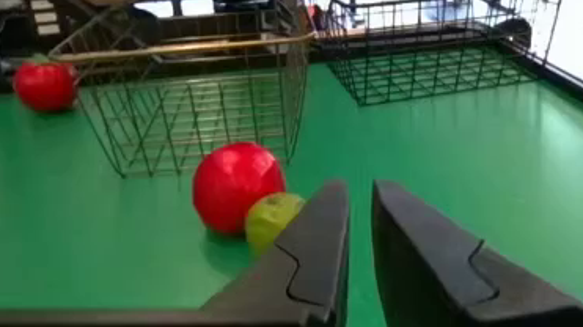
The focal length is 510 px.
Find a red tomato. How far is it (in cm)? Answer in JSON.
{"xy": [43, 80], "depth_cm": 63.2}
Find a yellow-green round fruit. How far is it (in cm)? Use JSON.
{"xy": [272, 211], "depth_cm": 34.8}
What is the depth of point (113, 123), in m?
0.607
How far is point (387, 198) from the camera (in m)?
0.094
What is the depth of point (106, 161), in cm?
52.8
